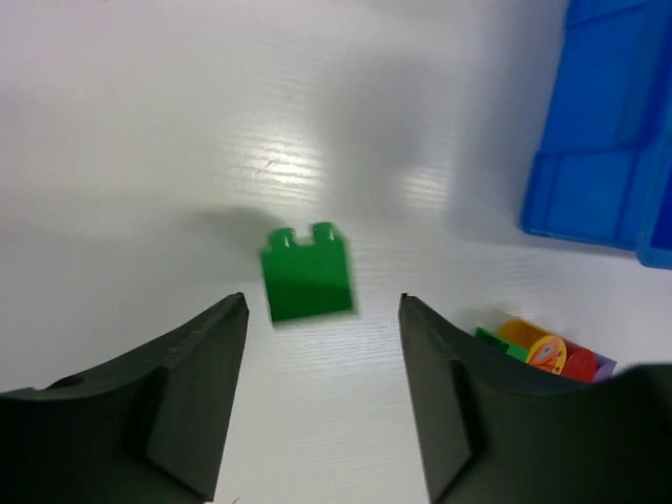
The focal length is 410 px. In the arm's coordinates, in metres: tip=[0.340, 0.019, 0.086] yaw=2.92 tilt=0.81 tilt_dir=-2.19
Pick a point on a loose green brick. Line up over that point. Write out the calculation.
Loose green brick: at (307, 274)
Spot straight below the gripper: (321, 303)
Gap right in the picture ~ -0.006 m
Gap up in the picture ~ 0.012 m
Picture right, in the arm's axes = (cos(yaw), sin(yaw)) = (cos(2.92), sin(2.92)) = (-0.976, 0.220)
Picture up, in the arm's axes = (-sin(yaw), cos(yaw)) = (-0.220, -0.976)
Move = gap right * picture right + gap up * picture up = -0.006 * (-0.976, 0.220) + 0.012 * (-0.220, -0.976) = (0.003, -0.013) m
Target = tip + move = (0.340, 0.019) + (0.003, -0.013) = (0.343, 0.006) m
Length of the move = sqrt(0.003**2 + (-0.013)**2) = 0.013 m
Lined up before the move (within 0.02 m)? 0.013 < 0.02, so yes
